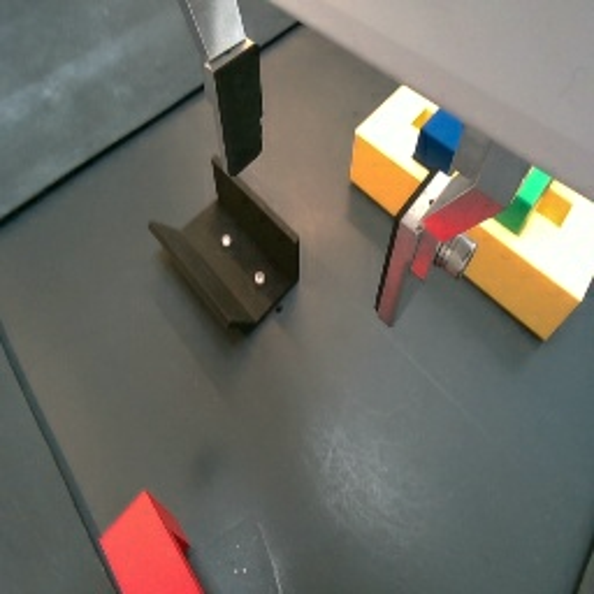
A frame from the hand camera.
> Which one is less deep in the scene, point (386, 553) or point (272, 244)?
point (386, 553)
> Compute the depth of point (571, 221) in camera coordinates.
322 mm
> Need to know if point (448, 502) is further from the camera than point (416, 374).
nope
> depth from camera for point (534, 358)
325 mm
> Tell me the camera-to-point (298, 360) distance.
327 mm
